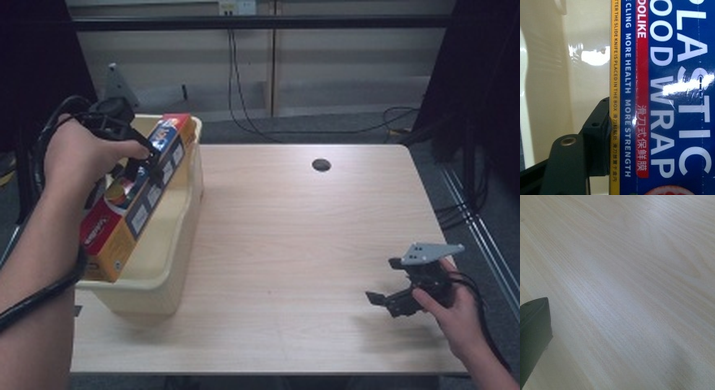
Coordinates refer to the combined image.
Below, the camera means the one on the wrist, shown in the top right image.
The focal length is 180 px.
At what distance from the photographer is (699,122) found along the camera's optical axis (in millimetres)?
77

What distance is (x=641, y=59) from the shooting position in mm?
82

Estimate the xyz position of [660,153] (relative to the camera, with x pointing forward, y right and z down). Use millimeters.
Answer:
(77, 19, 25)

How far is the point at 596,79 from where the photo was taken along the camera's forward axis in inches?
14.05

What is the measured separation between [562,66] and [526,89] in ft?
0.432

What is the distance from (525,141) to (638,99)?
0.584 feet

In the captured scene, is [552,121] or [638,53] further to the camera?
[552,121]

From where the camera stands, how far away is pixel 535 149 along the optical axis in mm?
216

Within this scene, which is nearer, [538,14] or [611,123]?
[611,123]

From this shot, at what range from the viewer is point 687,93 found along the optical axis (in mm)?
79

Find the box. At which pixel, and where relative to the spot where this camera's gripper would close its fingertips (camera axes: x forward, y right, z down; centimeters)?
(676, 92), offset (-3.0, 0.0, -0.9)

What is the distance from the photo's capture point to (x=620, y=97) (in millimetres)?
82

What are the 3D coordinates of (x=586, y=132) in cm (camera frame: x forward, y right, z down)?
(7.4, -1.2, 1.4)

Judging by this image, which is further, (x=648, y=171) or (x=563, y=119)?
(x=563, y=119)

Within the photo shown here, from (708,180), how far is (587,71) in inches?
12.21

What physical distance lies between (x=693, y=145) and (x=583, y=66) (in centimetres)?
30.7

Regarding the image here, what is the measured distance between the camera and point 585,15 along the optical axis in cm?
34.6

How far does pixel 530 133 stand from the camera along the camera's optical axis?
21.1cm
